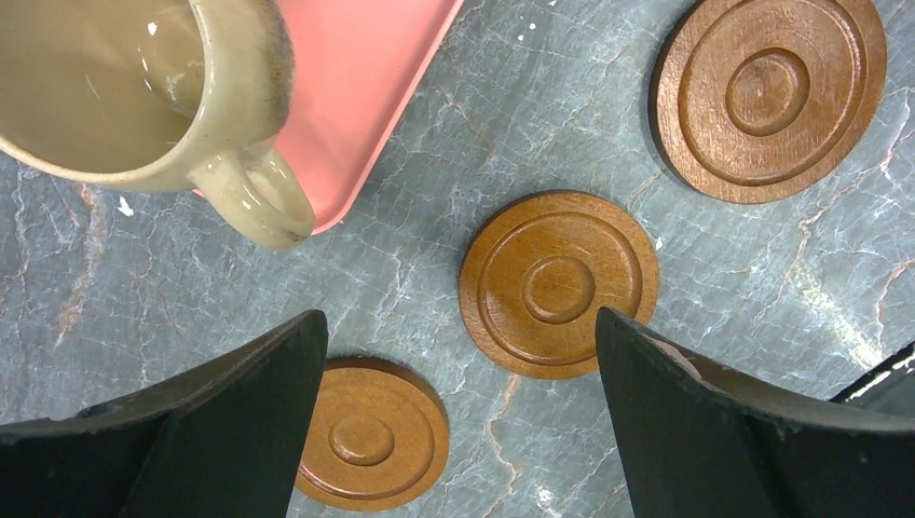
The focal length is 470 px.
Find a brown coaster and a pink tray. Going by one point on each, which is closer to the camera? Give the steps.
Brown coaster: pixel (560, 259), depth ≈ 25.3 cm
Pink tray: pixel (367, 42), depth ≈ 22.0 cm
Compare the depths: 22.0 < 25.3
Closer: pink tray
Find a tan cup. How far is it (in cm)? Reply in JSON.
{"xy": [144, 105], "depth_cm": 21.3}
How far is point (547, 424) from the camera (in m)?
0.295
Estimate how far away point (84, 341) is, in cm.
27.1
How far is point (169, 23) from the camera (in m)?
0.216
